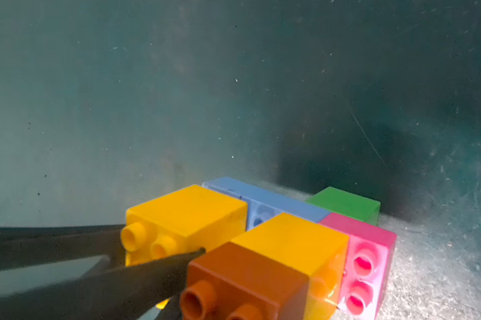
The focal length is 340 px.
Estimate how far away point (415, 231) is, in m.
0.174
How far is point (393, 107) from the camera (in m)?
0.172
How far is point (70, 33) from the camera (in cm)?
26.0
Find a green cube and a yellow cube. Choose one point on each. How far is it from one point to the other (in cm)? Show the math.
Green cube: at (357, 203), depth ~ 16.1 cm
Yellow cube: at (193, 218), depth ~ 11.8 cm
Gap across the image ~ 6.6 cm
Depth gap = 16.1 - 11.8 = 4.3 cm
Distance = sqrt(gap across the image**2 + depth gap**2) = sqrt(6.6**2 + 4.3**2) = 7.9 cm
